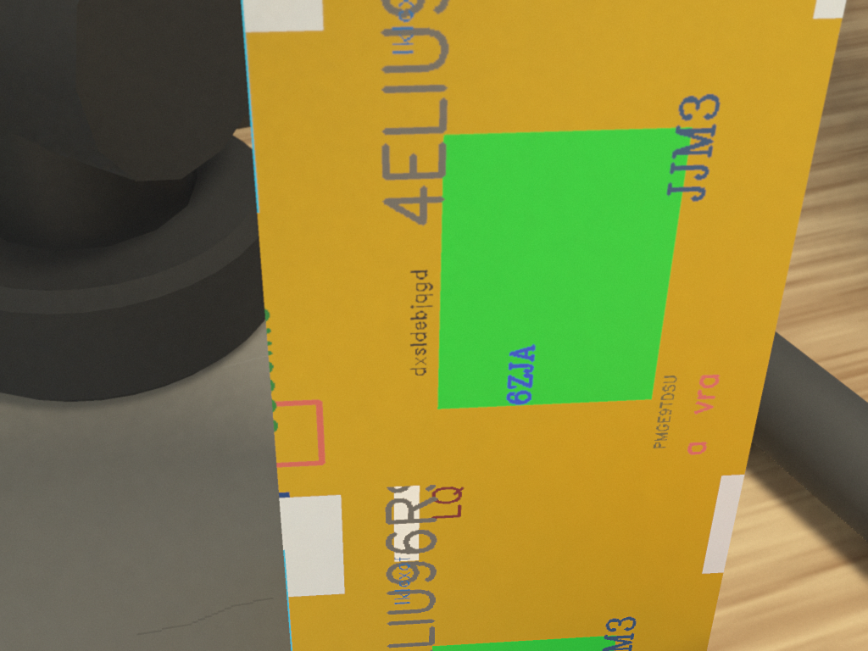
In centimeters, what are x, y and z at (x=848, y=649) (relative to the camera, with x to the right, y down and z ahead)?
(8.8, 6.9, 28.8)

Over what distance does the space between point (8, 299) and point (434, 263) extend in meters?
0.179

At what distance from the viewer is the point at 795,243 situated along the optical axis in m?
0.409

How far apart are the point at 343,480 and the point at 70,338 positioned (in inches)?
5.94

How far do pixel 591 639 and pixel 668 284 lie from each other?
0.072 m

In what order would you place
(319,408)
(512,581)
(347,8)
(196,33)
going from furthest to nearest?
(196,33) → (512,581) → (319,408) → (347,8)

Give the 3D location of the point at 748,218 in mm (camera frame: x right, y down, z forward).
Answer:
(41, -14, 175)

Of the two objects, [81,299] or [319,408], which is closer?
[319,408]

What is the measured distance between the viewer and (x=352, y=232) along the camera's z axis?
171 millimetres

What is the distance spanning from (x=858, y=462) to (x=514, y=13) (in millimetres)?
182

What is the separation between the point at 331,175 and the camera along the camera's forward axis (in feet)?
0.543

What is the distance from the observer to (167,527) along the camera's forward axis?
1.018 feet

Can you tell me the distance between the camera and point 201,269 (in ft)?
1.098

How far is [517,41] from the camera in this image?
157mm

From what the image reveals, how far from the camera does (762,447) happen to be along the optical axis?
325 mm

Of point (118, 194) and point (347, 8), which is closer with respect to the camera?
point (347, 8)

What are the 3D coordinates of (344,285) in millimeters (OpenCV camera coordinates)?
(-12, -5, 176)

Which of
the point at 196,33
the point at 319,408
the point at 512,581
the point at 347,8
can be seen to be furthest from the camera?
the point at 196,33

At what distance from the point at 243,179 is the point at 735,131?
0.710 ft

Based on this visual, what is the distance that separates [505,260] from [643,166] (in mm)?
21

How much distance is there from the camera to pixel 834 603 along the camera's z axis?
0.298 m

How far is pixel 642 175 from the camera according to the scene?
0.556ft
